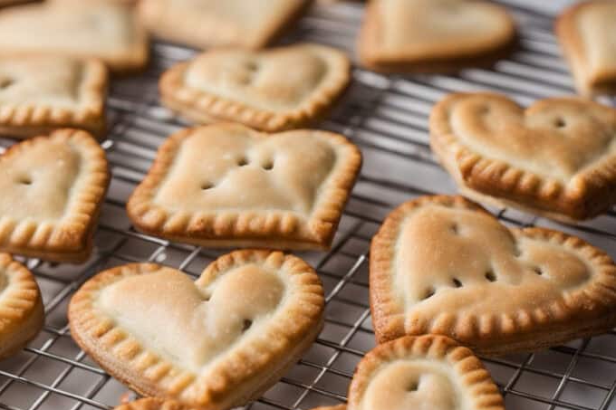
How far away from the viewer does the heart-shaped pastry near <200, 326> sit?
44.8 cm
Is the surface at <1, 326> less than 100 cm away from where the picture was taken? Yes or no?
yes
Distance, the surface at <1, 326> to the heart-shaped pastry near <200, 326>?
6.1 cm
